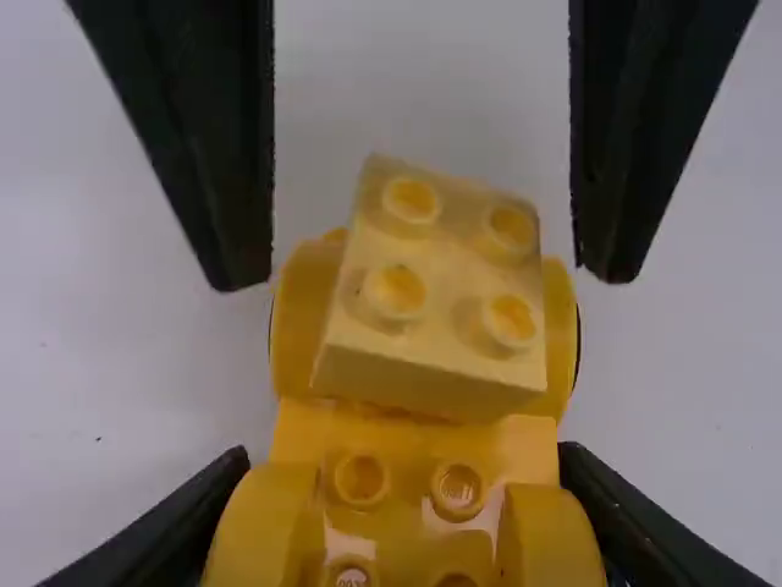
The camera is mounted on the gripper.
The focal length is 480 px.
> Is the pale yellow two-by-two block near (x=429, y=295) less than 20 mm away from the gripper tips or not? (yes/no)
no
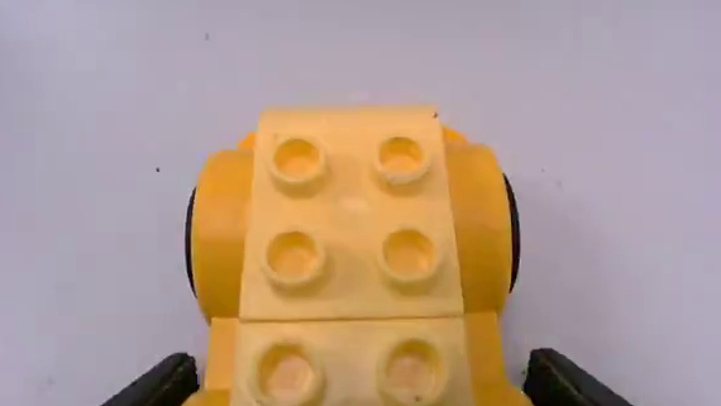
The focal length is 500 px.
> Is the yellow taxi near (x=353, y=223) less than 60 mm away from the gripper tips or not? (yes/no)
yes
